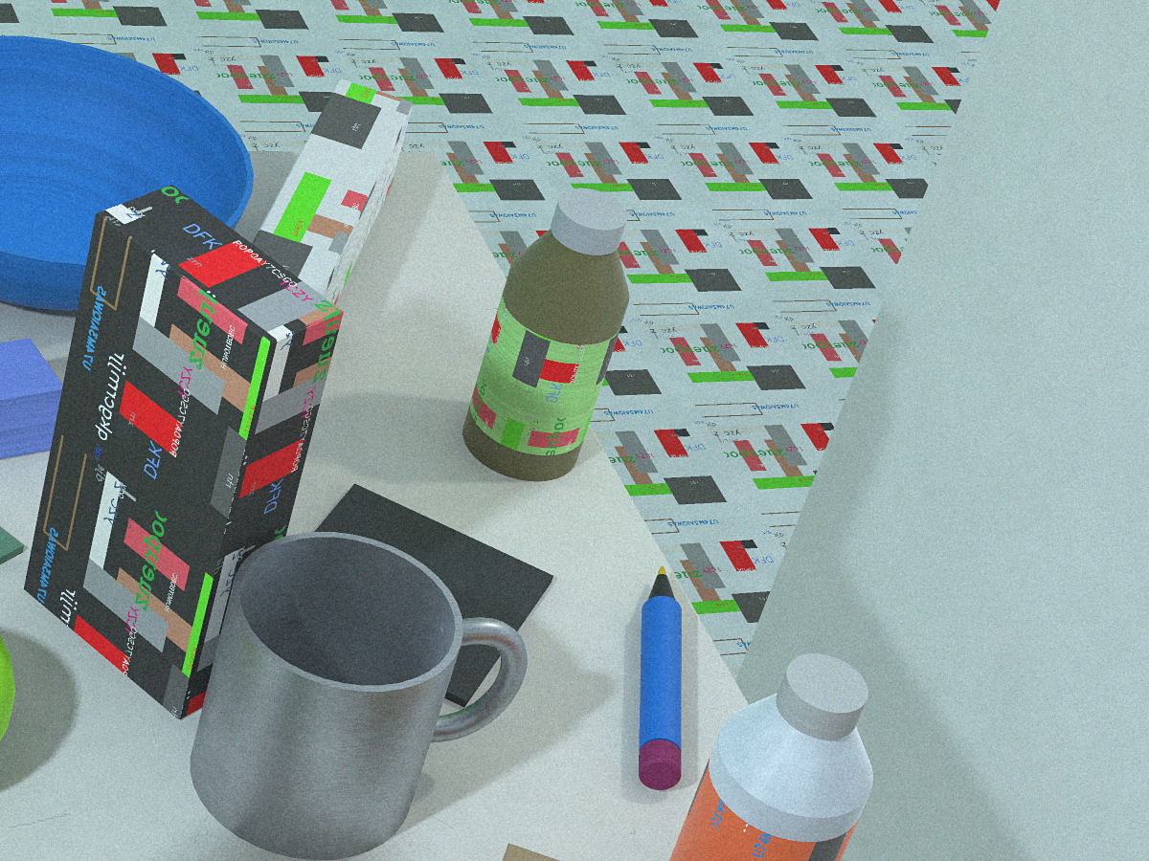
So how far away from us is the box @ (x=174, y=437) in this picture? I need it in cm. Digits only.
107.9
Given the bottle @ (x=785, y=773) and the spot at (x=4, y=280), return the one closer to the camera.
bottle @ (x=785, y=773)
How long would a straight line from the mug @ (x=326, y=737) to the bottle @ (x=785, y=773) be? I need it in cm. Digits only.
16.2
How far away does the mug @ (x=326, y=737) sit from the point where this was shot? I need it in cm. Digits only.
105.8
Need depth of the spot at (x=69, y=319) from the camera. I need it in cm. Digits only.
131.4
Which sits further from the lens, the spot at (x=753, y=663) or the spot at (x=290, y=825)?
spot at (x=753, y=663)
Any idea how far the box @ (x=174, y=437) is from the spot at (x=273, y=538)? I need it in cm. Digits only.
5.8
